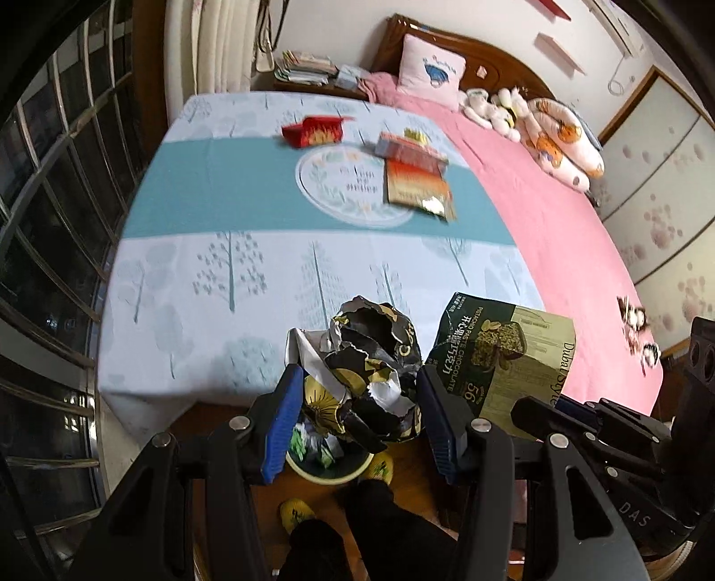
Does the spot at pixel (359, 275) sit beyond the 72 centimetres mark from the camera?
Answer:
no
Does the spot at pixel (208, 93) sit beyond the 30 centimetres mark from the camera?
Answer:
yes
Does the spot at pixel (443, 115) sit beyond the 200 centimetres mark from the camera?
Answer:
no
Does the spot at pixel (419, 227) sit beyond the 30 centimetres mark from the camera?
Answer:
yes
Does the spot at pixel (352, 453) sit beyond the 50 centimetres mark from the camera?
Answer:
yes
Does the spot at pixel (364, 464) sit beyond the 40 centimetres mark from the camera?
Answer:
yes
